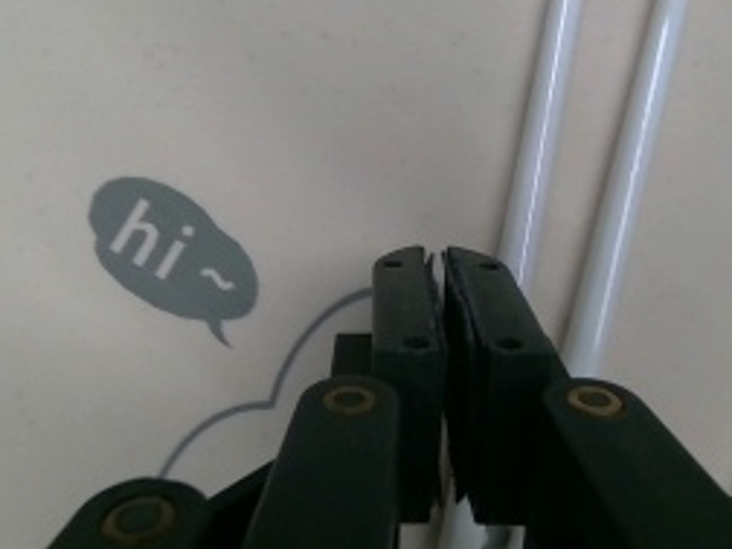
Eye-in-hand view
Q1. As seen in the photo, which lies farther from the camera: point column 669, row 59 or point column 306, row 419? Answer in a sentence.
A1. Point column 669, row 59 is more distant.

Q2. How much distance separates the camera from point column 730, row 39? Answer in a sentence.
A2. It's 11.8 cm away.

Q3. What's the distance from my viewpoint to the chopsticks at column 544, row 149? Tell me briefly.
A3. Around 11.3 cm.

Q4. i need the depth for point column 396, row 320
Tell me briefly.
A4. Around 8.0 cm.

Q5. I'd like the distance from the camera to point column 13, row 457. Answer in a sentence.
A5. I'd say 10.5 cm.

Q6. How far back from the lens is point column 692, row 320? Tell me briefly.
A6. Looks like 11.4 cm.

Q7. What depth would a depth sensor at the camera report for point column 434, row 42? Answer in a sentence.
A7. The camera is 11.3 cm from point column 434, row 42.

